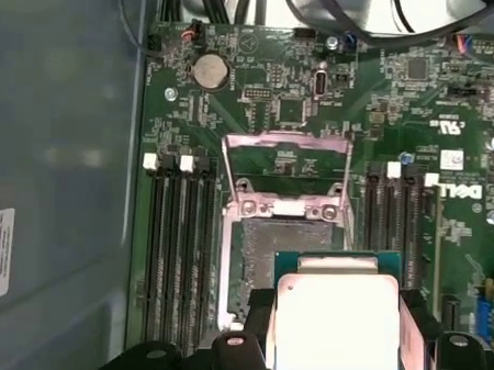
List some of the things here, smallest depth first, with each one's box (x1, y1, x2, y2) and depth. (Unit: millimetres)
- black RAM slot: [403, 175, 423, 289], 249 mm
- black RAM slot: [363, 164, 380, 250], 249 mm
- black RAM slot: [178, 177, 199, 356], 250 mm
- black RAM slot: [147, 177, 172, 340], 251 mm
- black RAM slot: [160, 176, 182, 343], 251 mm
- black RAM slot: [143, 176, 165, 340], 252 mm
- black RAM slot: [194, 158, 215, 347], 252 mm

